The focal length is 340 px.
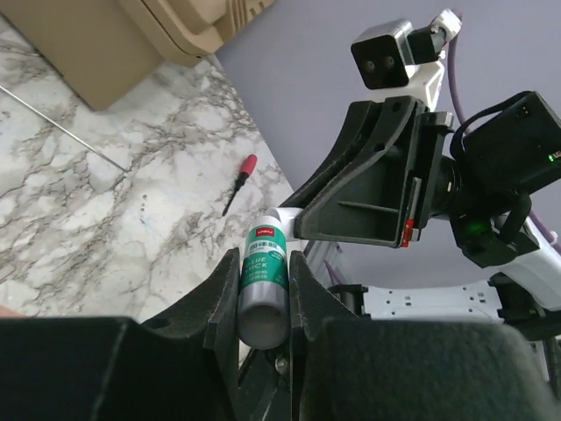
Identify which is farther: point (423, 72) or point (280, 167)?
point (280, 167)

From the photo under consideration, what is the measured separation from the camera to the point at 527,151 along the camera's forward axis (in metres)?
0.247

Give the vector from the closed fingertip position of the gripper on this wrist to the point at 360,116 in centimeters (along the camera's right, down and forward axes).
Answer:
(6.3, -9.0, 10.0)

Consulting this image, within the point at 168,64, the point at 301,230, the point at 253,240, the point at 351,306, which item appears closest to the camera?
the point at 253,240

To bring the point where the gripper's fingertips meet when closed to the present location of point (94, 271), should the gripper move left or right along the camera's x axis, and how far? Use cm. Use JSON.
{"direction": "left", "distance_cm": 19.9}

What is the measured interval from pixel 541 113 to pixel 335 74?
512 millimetres

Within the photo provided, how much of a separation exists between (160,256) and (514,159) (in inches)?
15.59

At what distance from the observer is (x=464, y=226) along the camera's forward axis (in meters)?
0.316

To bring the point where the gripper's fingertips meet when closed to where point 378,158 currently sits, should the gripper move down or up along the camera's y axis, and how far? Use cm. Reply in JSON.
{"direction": "up", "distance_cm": 5.5}

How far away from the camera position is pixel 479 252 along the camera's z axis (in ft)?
1.034

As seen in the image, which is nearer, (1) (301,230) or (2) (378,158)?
(1) (301,230)

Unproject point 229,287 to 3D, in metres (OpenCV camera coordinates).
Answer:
(-0.016, 0.021, 0.100)

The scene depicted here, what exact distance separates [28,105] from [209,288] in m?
0.395

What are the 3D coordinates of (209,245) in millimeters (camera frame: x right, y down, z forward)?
(-113, 46, 527)

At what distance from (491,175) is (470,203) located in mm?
42

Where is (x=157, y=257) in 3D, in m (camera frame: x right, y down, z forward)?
(-0.163, 0.055, 0.442)

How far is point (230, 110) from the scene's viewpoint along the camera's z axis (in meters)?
0.698

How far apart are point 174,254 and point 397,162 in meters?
0.336

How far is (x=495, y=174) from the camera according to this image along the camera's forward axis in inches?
10.34

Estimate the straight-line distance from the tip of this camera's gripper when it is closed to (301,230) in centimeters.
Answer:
4.7

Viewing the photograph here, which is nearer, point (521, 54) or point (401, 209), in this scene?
point (401, 209)

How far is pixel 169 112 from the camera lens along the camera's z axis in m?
0.550

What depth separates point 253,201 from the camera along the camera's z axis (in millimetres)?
662

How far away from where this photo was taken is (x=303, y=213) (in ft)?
0.640

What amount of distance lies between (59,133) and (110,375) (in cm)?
44.4

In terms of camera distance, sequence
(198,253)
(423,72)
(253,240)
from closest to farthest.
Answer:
1. (253,240)
2. (423,72)
3. (198,253)

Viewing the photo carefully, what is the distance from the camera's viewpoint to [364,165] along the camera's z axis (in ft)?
0.702
